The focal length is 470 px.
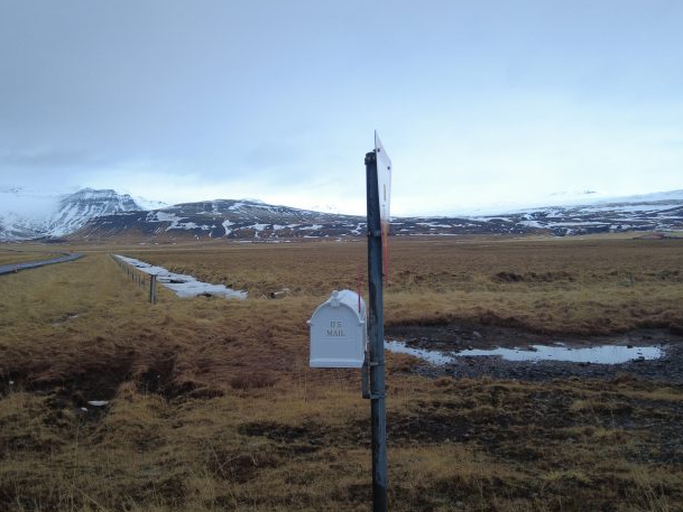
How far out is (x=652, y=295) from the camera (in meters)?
19.9

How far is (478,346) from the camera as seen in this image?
1262cm

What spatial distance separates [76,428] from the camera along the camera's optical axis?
6744mm

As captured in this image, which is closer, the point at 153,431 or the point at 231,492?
the point at 231,492

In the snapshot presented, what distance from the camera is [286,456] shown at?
5585 mm

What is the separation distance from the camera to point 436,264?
40.0 metres

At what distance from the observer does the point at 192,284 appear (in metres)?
30.2

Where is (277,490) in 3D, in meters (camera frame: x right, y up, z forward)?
(-0.64, -2.34, 4.66)

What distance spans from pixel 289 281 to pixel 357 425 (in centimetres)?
2155

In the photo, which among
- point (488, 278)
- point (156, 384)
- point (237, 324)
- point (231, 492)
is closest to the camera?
point (231, 492)

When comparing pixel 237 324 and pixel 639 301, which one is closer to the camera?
pixel 237 324

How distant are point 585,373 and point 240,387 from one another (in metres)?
7.03

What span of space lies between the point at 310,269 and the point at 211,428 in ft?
103

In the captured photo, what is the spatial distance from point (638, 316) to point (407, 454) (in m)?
13.4

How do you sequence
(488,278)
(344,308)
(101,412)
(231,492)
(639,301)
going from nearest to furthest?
(344,308)
(231,492)
(101,412)
(639,301)
(488,278)

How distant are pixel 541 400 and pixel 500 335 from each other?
6146 mm

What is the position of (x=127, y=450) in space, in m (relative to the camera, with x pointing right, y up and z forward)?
(-2.71, -2.47, 5.89)

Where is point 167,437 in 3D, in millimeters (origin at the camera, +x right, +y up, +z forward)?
(-2341, -2450, 6279)

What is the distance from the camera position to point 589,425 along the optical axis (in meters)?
6.60

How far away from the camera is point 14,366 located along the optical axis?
31.3 ft

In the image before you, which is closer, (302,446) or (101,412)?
(302,446)

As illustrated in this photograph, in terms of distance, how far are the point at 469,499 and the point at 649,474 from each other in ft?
6.75

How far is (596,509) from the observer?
4.27 metres
